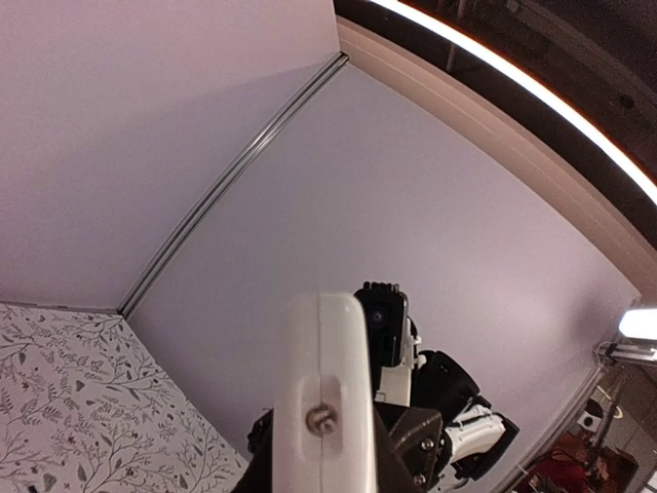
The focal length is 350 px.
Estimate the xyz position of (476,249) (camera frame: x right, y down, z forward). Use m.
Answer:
(0.348, 0.016, 0.758)

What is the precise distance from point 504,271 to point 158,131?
0.80 meters

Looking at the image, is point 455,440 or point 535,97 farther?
point 535,97

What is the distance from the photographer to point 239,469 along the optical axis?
61mm

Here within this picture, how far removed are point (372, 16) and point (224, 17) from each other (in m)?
2.53

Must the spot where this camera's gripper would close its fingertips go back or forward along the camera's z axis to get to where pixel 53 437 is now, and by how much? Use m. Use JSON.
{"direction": "forward", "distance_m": 0.257}

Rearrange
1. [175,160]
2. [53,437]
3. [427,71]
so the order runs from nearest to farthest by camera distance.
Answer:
[53,437] → [175,160] → [427,71]

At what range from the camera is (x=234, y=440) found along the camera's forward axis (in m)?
0.75

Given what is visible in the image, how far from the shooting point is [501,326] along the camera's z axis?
714 millimetres

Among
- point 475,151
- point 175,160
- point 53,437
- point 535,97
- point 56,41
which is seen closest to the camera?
point 56,41

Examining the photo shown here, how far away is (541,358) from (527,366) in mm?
41

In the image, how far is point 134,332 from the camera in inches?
33.31

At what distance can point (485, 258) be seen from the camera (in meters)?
0.75

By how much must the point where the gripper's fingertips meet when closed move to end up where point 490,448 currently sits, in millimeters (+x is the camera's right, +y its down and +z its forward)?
(246, 257, 329)

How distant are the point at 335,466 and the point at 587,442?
35.36 inches

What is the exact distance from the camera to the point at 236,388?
775 millimetres

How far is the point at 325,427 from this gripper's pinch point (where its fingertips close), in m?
0.04

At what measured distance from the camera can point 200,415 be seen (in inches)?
27.98

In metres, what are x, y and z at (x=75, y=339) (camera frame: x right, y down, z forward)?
(-0.513, 0.200, 0.574)

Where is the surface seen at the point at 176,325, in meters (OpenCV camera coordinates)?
(-0.386, 0.214, 0.831)

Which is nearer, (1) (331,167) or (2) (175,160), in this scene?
(2) (175,160)

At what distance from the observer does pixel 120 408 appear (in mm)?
526

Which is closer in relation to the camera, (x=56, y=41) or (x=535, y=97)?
(x=56, y=41)

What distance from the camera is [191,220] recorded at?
85.9 cm

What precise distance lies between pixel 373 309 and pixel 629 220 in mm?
2706

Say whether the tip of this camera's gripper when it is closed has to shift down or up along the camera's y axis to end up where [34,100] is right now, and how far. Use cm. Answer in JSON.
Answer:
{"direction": "up", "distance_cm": 25.2}

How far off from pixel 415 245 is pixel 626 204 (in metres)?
2.27
